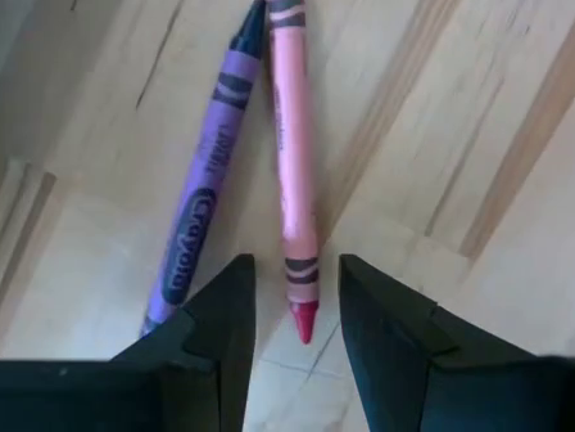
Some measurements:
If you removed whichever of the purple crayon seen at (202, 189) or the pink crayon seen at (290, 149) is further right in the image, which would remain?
The purple crayon.
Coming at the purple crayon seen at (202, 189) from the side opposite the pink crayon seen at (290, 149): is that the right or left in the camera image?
Left.
